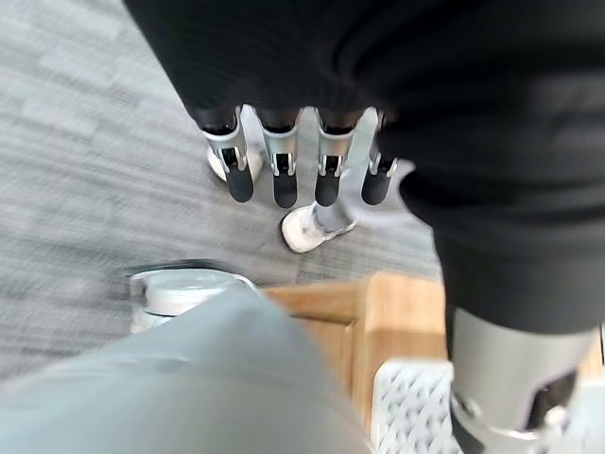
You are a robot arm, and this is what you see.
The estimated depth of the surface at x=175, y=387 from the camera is 18 cm.
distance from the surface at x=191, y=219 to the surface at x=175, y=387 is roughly 49 cm
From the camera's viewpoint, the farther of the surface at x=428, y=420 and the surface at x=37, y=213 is the surface at x=37, y=213.
